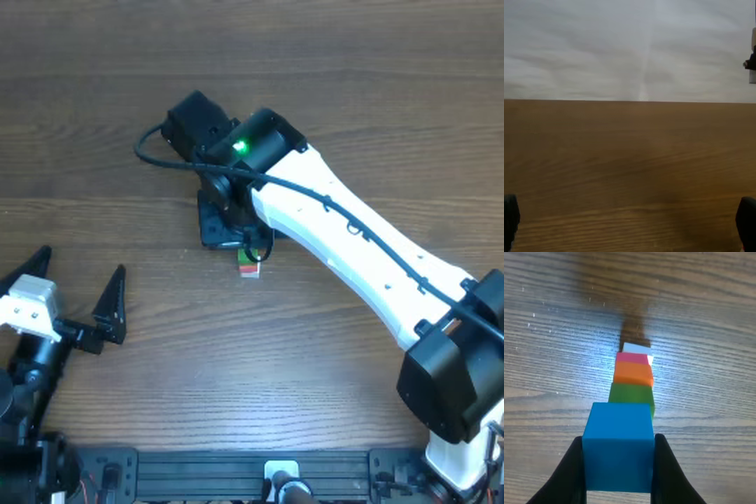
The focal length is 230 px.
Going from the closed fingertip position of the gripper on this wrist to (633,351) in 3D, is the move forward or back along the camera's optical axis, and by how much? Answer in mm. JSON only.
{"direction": "forward", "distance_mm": 115}

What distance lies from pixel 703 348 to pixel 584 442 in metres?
0.169

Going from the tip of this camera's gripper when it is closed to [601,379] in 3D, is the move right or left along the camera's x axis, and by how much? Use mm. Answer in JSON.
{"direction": "left", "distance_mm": 22}

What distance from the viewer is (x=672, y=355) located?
0.732 feet

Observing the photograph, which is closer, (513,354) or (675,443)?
(513,354)

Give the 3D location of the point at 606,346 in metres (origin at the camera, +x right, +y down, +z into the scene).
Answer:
(-0.023, -0.030, 0.218)

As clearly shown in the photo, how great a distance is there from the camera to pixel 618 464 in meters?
0.086

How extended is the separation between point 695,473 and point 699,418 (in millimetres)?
79

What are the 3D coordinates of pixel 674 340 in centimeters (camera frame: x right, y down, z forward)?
(4.1, -3.5, 21.7)

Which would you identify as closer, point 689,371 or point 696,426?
point 689,371

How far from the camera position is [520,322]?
0.207 meters

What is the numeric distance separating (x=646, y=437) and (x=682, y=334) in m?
0.150

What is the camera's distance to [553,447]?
26.5cm

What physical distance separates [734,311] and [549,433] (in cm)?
22.6

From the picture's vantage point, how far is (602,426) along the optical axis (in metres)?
0.089

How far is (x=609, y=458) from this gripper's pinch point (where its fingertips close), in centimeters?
1.3

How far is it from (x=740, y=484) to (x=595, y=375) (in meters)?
0.224

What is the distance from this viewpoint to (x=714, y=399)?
24.2 cm

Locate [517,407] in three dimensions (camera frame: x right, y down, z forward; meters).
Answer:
(-0.124, 0.032, 0.243)

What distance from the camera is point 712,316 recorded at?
209 mm

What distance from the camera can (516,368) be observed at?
0.225 m

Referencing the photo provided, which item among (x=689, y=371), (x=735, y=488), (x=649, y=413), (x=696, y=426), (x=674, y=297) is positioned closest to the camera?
(x=649, y=413)

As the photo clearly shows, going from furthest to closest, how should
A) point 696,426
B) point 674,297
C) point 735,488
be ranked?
point 735,488
point 696,426
point 674,297

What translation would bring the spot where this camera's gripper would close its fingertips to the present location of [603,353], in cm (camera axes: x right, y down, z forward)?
(-1.8, -5.6, 12.2)

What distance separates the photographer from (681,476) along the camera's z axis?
0.239 ft

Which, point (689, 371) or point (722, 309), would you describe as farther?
point (689, 371)

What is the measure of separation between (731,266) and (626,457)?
0.183m
